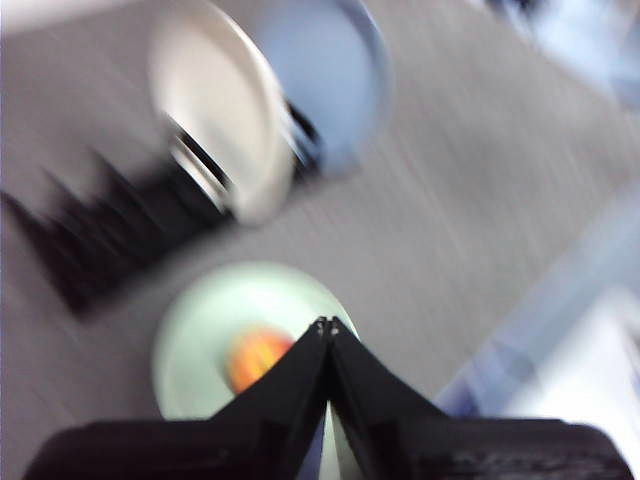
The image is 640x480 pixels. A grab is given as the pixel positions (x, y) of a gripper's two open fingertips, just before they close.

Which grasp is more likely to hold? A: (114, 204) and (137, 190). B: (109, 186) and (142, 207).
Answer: A

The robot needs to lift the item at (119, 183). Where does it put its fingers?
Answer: [[113, 203], [137, 191]]

